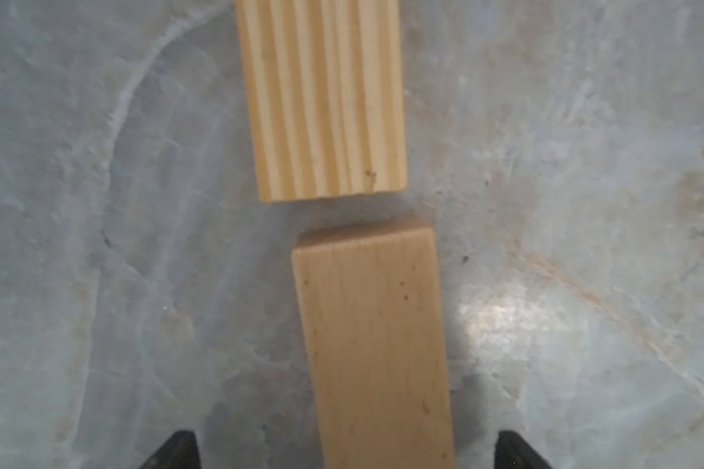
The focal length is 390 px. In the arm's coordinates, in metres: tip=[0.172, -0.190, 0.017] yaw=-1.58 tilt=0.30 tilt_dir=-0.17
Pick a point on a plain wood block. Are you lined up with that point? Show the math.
Plain wood block: at (375, 359)
Where the gripper would land: (348, 445)
Error right in the picture ≈ 0.005 m
Error up in the picture ≈ 0.027 m
Picture right, in the arm's axes = (cos(yaw), sin(yaw)) = (cos(-1.58), sin(-1.58)) = (-0.009, -1.000)
Picture up, in the arm's axes = (-sin(yaw), cos(yaw)) = (1.000, -0.009)
Move = error right * picture right + error up * picture up = 0.005 * (-0.009, -1.000) + 0.027 * (1.000, -0.009) = (0.027, -0.005) m
New position = tip + move = (0.172, -0.190) + (0.027, -0.005) = (0.199, -0.195) m
Distance to move = sqrt(0.027^2 + (-0.005)^2) = 0.027 m
Lined up (within 0.02 m)? 0.027 >= 0.02, so no
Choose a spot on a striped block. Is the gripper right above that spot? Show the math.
Striped block: at (319, 31)
Where the gripper would land: (348, 445)
Error right in the picture ≈ -0.006 m
Error up in the picture ≈ 0.085 m
Picture right, in the arm's axes = (cos(yaw), sin(yaw)) = (cos(-1.58), sin(-1.58)) = (-0.009, -1.000)
Picture up, in the arm's axes = (-sin(yaw), cos(yaw)) = (1.000, -0.009)
Move = error right * picture right + error up * picture up = -0.006 * (-0.009, -1.000) + 0.085 * (1.000, -0.009) = (0.085, 0.005) m
New position = tip + move = (0.172, -0.190) + (0.085, 0.005) = (0.257, -0.185) m
Distance to move = sqrt(0.085^2 + 0.005^2) = 0.085 m
Lined up (within 0.02 m)? 0.085 >= 0.02, so no
